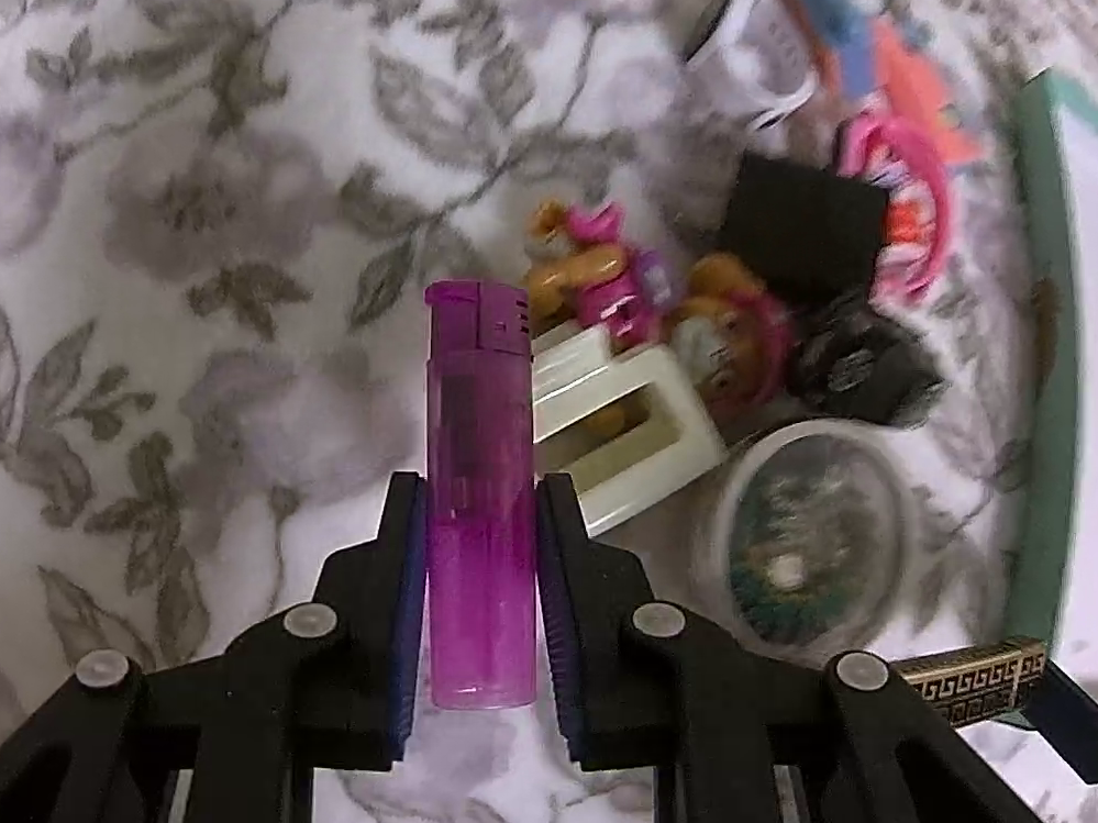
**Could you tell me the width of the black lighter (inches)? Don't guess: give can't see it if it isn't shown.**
can't see it

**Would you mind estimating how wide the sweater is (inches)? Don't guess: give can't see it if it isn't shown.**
can't see it

